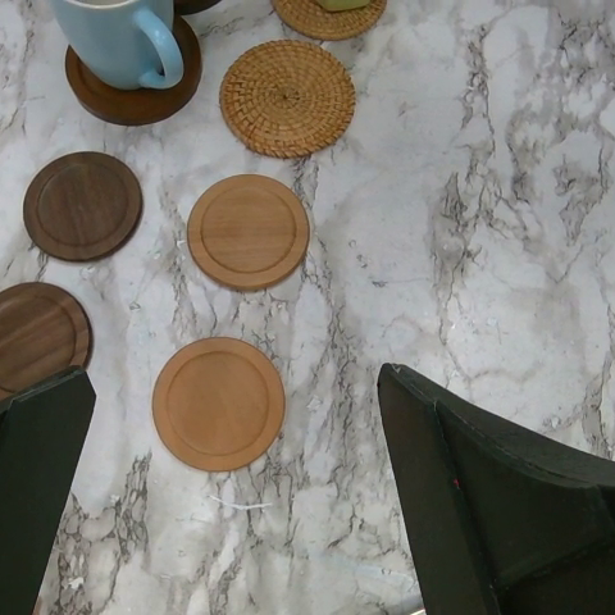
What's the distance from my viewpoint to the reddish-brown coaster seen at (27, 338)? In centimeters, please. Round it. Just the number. 35
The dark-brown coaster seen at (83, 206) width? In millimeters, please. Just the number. 90
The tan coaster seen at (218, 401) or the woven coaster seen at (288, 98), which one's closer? tan coaster
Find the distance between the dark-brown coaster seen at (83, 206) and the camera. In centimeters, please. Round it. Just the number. 38
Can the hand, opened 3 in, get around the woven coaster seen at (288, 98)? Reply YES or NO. NO
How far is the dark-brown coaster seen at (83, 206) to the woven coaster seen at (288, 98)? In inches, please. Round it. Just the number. 7
